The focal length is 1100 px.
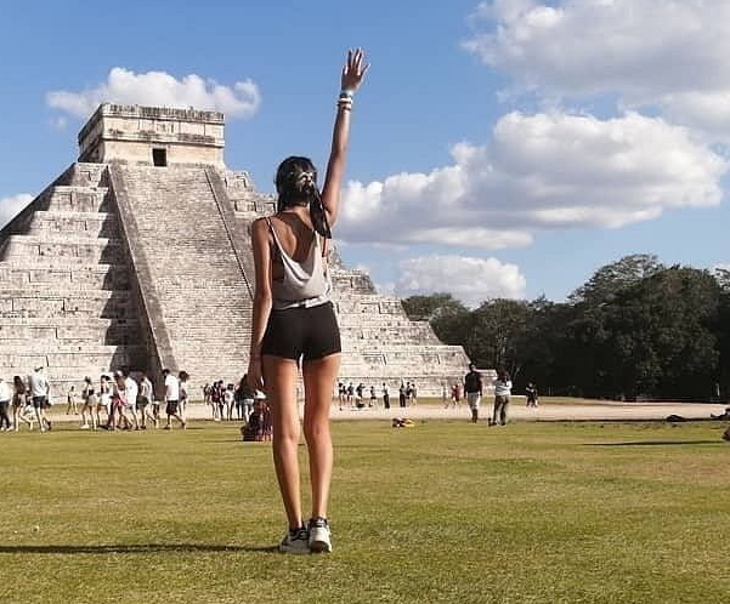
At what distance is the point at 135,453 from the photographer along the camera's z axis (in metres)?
13.1

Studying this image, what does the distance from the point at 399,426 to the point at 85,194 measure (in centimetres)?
2930

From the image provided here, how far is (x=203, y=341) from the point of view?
4041 cm

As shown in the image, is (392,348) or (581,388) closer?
(392,348)

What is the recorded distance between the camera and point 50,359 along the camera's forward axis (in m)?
39.1

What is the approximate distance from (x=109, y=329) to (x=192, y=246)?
19.0 ft

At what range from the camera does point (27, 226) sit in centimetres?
5039

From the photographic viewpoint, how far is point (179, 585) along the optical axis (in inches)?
168

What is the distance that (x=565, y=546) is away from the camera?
5119 mm

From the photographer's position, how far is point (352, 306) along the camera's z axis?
45239mm

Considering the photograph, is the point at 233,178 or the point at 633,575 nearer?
the point at 633,575

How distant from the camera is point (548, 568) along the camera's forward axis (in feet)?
15.0

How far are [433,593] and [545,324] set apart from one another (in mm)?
73602

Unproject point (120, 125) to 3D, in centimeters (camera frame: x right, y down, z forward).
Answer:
(-1110, -802, 4982)

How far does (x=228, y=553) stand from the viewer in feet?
16.7

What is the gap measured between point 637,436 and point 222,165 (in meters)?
38.2

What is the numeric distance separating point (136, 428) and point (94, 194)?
2672 cm

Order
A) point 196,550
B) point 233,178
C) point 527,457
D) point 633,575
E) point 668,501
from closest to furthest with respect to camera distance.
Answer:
point 633,575
point 196,550
point 668,501
point 527,457
point 233,178

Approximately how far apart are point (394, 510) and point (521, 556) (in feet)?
6.12

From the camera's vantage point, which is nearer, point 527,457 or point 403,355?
point 527,457

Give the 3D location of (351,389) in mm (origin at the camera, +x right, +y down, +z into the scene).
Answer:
(-485, 3150, 39108)

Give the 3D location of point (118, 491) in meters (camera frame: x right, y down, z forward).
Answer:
(-1.83, 1.41, 8.01)

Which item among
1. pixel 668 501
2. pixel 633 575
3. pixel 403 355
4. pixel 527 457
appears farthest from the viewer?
pixel 403 355
